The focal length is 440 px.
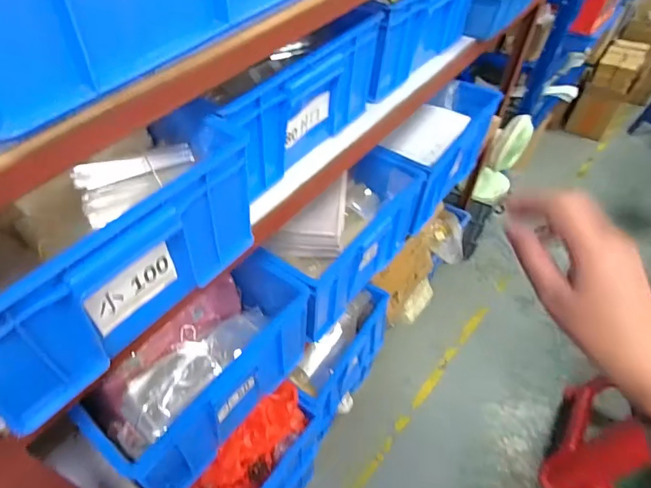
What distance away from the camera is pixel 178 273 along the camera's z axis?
0.463 m

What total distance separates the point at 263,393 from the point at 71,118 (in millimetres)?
678

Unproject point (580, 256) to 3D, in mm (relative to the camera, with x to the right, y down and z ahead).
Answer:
(165, 9, 312)

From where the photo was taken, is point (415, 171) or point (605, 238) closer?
point (605, 238)

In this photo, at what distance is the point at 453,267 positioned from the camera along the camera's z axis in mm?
1703

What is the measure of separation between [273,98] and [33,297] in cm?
35.5

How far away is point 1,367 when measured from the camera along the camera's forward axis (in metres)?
0.325

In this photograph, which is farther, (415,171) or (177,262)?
(415,171)

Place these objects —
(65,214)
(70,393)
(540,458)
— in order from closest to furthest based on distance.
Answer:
(70,393), (65,214), (540,458)

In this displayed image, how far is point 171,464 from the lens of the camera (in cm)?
66.1

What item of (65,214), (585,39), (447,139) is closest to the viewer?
(65,214)

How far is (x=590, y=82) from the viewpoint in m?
2.321

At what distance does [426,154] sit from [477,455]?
3.168 ft

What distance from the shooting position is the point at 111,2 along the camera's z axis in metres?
0.302

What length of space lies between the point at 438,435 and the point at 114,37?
144.6 cm

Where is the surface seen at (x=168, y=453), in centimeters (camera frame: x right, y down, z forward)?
(-24.2, 32.4, 63.9)

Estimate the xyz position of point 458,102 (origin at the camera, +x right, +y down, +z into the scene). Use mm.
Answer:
(344, -375, 1222)

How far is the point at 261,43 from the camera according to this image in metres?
0.460

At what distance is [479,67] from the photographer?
5.917ft

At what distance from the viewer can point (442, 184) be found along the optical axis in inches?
46.24

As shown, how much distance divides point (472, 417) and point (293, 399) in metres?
0.734

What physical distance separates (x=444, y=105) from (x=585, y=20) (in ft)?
2.647

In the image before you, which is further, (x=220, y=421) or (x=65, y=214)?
(x=220, y=421)
